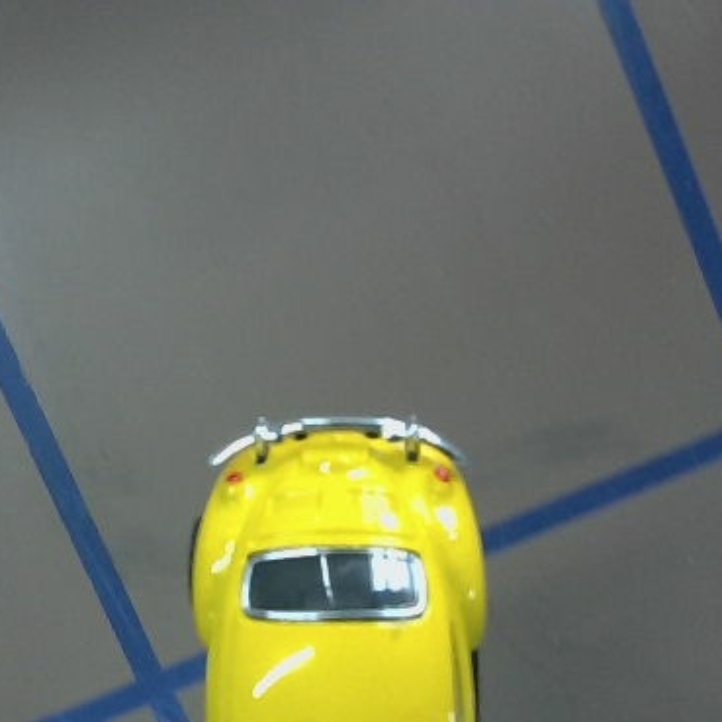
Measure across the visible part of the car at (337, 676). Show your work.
Physical span ~ 3.9 cm
Edge pixels: (208, 676), (474, 676)
Span in the image = 474 - 208 = 266 px
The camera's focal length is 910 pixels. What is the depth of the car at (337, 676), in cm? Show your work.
Depth = focal length * physical span / span in the image = 910 * 3.9 / 266 = 13.3 cm
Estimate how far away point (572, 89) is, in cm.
31.3
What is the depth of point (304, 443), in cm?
14.7
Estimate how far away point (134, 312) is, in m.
0.317
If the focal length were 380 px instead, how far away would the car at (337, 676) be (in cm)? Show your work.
Depth = focal length * physical span / span in the image = 380 * 3.9 / 266 = 5.6 cm
